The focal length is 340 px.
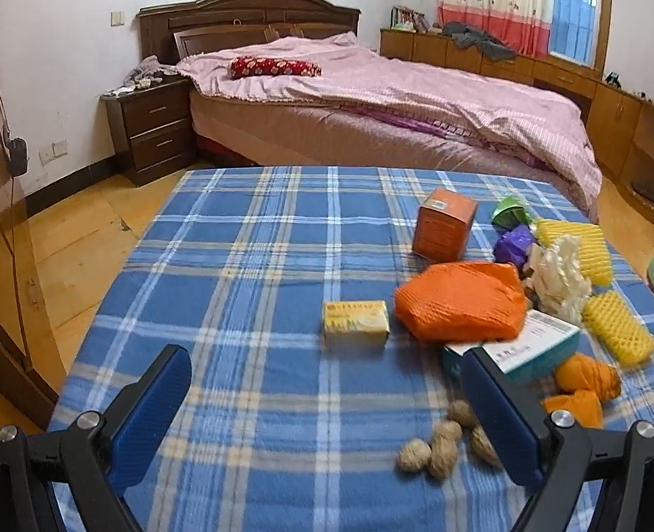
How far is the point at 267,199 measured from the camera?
0.374 meters

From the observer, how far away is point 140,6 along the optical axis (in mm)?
1286

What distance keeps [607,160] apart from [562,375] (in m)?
3.107

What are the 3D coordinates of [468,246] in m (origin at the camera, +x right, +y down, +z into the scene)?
(0.139, -0.019, 0.313)

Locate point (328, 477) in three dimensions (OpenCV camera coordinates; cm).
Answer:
(0.1, 11.1, 15.2)

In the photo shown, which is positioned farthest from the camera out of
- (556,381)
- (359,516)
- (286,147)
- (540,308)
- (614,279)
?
(286,147)

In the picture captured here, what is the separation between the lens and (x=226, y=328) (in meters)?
0.230

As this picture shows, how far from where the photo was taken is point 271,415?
18.0 cm

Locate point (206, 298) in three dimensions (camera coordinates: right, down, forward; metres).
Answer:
(-0.094, 0.026, 0.251)

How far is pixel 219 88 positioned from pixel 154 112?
0.368 m

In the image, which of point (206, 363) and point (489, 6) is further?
point (489, 6)

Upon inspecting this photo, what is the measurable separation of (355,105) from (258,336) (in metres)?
1.043

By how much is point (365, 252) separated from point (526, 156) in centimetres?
75.7

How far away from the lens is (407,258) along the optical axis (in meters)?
0.295

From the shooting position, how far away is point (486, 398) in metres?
0.088

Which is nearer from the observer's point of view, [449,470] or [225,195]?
[449,470]

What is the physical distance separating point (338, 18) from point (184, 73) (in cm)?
172.4

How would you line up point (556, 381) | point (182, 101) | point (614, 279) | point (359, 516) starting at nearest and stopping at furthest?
1. point (359, 516)
2. point (556, 381)
3. point (614, 279)
4. point (182, 101)

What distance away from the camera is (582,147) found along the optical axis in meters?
0.900

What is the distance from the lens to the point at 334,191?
39.0 centimetres

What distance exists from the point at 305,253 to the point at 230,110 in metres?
1.375

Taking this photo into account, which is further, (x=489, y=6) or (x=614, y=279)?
(x=489, y=6)

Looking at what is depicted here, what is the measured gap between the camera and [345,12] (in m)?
2.421
